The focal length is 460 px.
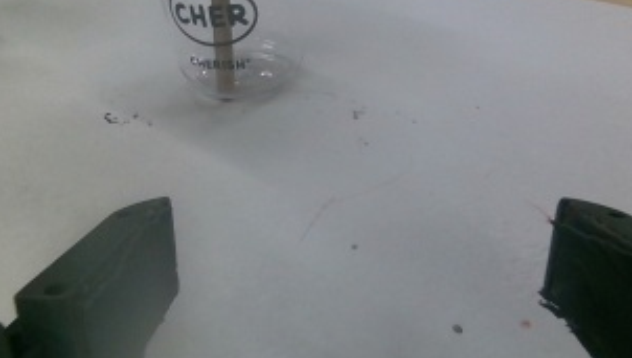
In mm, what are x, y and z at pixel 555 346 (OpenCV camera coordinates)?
(74, 52, 138)

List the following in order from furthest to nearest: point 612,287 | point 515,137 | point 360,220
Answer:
1. point 515,137
2. point 360,220
3. point 612,287

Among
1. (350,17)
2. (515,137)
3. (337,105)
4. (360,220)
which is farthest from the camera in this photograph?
(350,17)

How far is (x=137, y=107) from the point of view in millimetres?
249

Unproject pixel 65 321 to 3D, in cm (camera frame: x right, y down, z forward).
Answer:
(-3.4, 2.0, 6.2)

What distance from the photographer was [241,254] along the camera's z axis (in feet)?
0.560

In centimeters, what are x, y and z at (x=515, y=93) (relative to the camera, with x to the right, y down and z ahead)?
(10.7, -4.6, 24.3)

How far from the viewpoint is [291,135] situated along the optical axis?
0.225 meters

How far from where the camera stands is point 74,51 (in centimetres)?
30.4

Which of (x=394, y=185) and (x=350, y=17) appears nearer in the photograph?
(x=394, y=185)

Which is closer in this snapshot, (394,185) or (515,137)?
(394,185)

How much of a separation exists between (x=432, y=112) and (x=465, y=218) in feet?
0.244

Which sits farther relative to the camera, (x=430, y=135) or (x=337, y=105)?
(x=337, y=105)

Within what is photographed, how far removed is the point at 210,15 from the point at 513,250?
16.4cm

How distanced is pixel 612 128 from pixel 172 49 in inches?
10.14

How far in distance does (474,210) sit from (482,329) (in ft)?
0.176

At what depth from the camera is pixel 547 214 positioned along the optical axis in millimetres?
178

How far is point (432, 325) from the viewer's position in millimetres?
145

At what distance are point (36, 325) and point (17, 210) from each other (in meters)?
0.159

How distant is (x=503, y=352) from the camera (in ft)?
0.451

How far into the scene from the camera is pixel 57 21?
0.343m

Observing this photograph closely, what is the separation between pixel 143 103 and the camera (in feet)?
0.828

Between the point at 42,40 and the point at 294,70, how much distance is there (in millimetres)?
188
